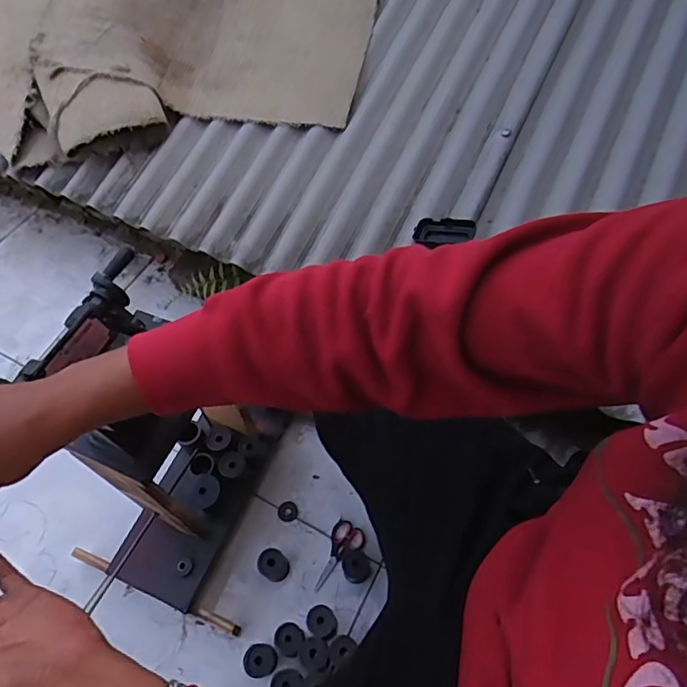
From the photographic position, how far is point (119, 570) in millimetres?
823

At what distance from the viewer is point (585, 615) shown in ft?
1.09

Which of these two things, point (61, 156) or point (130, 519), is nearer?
point (130, 519)

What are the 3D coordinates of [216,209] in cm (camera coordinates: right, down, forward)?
(-26.5, -28.1, 109.8)

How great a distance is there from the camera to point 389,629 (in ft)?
1.65

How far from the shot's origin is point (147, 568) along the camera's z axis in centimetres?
82.6

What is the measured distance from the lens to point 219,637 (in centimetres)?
82.9

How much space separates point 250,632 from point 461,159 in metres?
0.93

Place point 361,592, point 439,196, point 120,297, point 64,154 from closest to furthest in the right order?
point 120,297
point 361,592
point 439,196
point 64,154

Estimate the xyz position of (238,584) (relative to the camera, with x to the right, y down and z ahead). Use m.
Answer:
(-0.172, 0.393, 0.856)

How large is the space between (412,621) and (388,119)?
0.99m

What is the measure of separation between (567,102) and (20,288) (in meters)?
1.33

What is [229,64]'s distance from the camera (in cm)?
121.4

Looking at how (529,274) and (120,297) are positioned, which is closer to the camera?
(529,274)

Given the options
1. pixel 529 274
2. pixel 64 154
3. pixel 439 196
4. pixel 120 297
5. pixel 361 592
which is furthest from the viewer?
pixel 64 154

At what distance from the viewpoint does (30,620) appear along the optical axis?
40.8 cm

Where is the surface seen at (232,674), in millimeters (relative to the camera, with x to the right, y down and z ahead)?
(-170, 507, 804)

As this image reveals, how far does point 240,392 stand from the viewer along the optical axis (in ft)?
1.34

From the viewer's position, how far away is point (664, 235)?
0.904ft

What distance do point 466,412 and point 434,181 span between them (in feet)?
2.41

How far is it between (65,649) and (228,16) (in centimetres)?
131.1

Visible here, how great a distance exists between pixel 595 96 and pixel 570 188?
0.27 metres

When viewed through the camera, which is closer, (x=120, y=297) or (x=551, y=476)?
(x=120, y=297)
